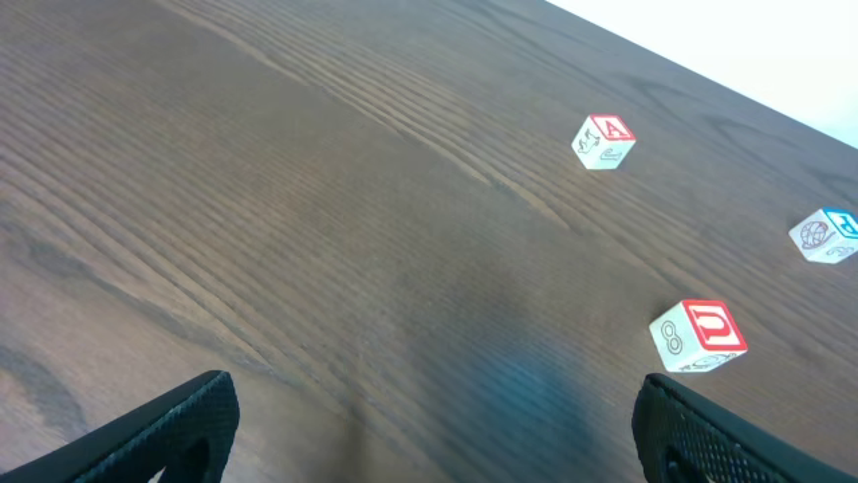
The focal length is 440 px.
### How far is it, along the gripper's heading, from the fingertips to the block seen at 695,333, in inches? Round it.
Around 5 in.

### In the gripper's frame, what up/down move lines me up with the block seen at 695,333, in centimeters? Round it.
Down 7 cm.

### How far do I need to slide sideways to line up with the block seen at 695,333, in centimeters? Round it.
Right 14 cm.

